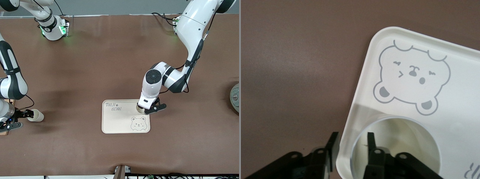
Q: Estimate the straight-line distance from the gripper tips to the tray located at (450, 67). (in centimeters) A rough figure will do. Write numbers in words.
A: Seventeen centimetres
